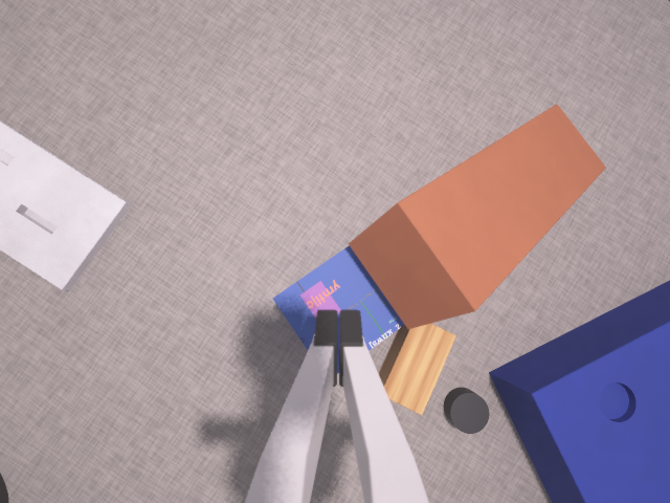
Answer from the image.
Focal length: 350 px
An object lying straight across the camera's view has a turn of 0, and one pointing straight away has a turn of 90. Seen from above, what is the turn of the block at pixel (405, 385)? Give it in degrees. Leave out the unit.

64

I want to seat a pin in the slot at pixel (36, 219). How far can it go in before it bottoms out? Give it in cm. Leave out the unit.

0.7

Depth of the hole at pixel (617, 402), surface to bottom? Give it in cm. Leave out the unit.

0.5

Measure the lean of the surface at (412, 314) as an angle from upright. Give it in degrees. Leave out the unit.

27

